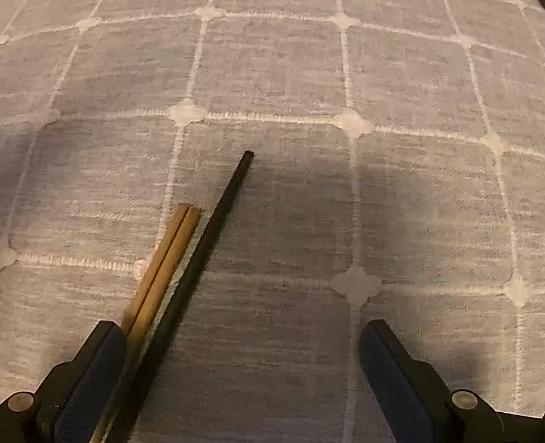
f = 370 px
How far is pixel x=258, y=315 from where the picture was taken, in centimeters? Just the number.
12.3
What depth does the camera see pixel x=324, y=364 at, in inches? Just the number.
4.6
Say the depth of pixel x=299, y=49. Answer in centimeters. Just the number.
16.8
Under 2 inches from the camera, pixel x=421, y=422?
no
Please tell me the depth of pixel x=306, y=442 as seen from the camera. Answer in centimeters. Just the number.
10.7
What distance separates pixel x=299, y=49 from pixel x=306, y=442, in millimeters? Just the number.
168
